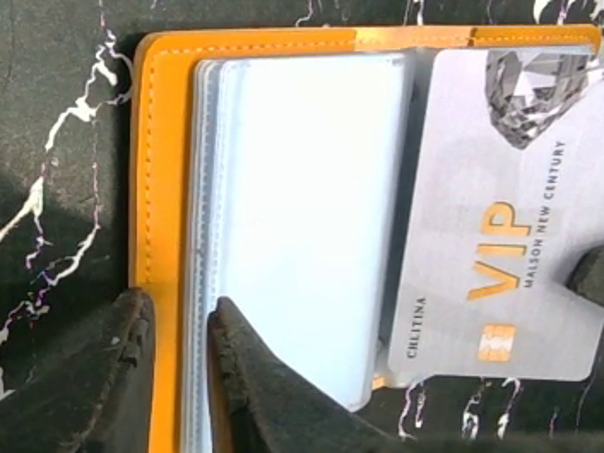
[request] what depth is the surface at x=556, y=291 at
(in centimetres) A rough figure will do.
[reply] 20
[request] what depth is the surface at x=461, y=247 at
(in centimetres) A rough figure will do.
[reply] 19
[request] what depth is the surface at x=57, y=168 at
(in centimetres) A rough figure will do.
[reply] 14
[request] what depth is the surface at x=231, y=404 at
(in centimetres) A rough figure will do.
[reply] 9
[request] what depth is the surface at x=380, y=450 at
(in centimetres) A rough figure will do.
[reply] 4
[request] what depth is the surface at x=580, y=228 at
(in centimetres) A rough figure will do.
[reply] 19
